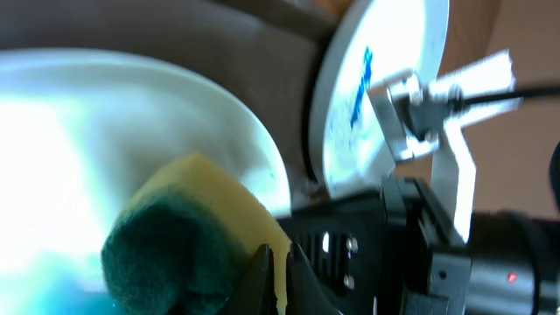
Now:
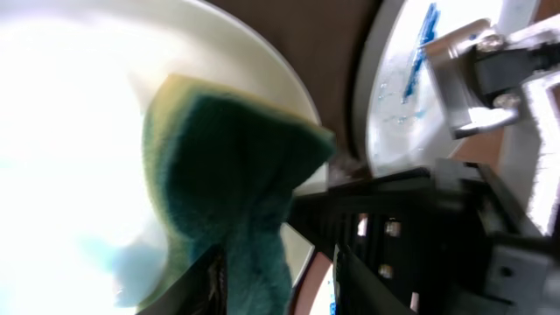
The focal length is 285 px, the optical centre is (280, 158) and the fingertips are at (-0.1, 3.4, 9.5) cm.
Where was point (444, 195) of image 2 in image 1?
[392, 213]
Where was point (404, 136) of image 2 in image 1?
[353, 156]
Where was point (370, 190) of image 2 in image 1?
[330, 211]
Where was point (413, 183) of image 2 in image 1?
[366, 204]
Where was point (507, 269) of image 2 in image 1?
[442, 273]
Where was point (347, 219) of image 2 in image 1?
[312, 239]
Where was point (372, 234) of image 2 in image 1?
[335, 250]
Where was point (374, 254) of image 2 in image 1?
[338, 267]
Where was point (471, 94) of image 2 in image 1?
[406, 128]
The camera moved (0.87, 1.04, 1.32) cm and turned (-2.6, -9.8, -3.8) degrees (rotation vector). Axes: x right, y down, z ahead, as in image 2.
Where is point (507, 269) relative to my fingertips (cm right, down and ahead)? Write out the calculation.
Match in image 1: (442, 273)
Lens distortion: small
Without the rotation = (442, 273) rotated by (2.6, 9.8, 3.8) degrees = (501, 284)
Disparity in y = 284 - 269 = 15 px
Pixels from centre = 284 - 158 = 126 px
Depth = (focal length * move down - pixels from centre * move ahead) / disparity = (285 * 1.04 - 126 * 1.32) / 15 = (296.4 - 166.32) / 15 = 130.08 / 15 = 8.7 cm
Right of the camera = (x - centre x) * depth / focal length = (507 - 280) * 8.7 / 285 = 6.9 cm
Down from the camera = (y - centre y) * depth / focal length = (269 - 158) * 8.7 / 285 = 3.4 cm
Offset = (right, down, depth) - fingertips = (6.9, 3.4, 8.7) - (-0.1, 3.4, 9.5) = (7.0, 0.0, -0.8) cm
Would the fingertips close on that exact spot? no
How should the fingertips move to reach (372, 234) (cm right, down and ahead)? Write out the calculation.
Match in image 1: (335, 250)
Lens distortion: small, but the parallax is too slight for a reliable depth
Depth: about 12.7 cm
Right of the camera = (x - centre x) * depth / focal length = (372 - 280) * 12.7 / 285 = 4.1 cm
Down from the camera = (y - centre y) * depth / focal length = (234 - 158) * 12.7 / 285 = 3.4 cm
Offset = (right, down, depth) - fingertips = (4.1, 3.4, 12.7) - (-0.1, 3.4, 9.5) = (4.2, 0.0, 3.2) cm
Would the fingertips close on that exact spot? no
